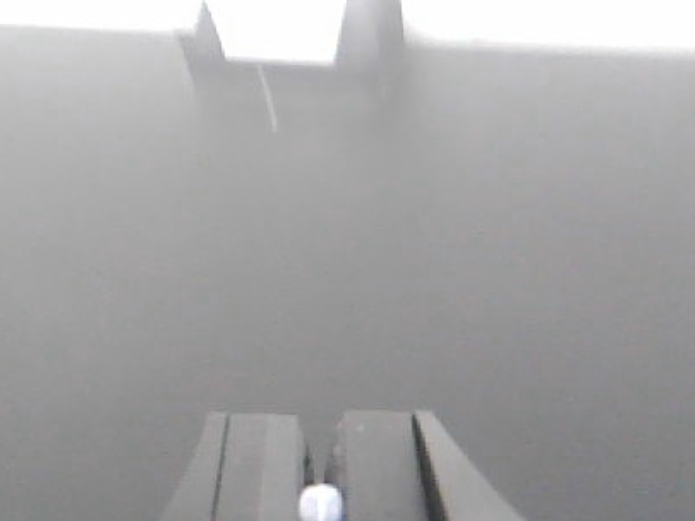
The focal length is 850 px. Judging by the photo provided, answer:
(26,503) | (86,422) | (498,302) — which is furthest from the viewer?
(498,302)

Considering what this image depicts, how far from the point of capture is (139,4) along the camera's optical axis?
77.2cm

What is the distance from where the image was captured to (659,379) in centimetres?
37.1

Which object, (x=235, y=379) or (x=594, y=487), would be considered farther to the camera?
(x=235, y=379)

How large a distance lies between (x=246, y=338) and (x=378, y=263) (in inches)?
3.36

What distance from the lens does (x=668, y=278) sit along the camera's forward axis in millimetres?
426

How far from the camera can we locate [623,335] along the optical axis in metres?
0.397

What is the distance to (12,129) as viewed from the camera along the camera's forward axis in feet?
2.156

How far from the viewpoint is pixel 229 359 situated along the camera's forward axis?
16.39 inches

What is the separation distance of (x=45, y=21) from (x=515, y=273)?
57.5 cm

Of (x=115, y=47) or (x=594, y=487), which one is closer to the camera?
(x=594, y=487)

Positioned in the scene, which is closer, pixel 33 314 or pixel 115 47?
pixel 33 314

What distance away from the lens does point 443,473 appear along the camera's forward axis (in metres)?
0.098

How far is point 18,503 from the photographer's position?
357 mm

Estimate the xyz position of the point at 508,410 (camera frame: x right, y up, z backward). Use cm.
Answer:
(6.9, -6.5, -36.8)

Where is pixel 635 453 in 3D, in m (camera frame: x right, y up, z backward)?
(0.114, -0.076, -0.341)

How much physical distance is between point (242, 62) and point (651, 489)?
48.3 centimetres

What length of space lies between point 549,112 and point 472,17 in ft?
0.436

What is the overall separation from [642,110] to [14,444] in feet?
1.456

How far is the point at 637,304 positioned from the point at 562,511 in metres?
0.129

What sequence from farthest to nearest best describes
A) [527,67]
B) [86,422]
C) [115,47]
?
[115,47] → [527,67] → [86,422]

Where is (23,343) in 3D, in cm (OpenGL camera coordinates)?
(-17.0, -4.4, -44.1)

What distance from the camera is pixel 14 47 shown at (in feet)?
2.549
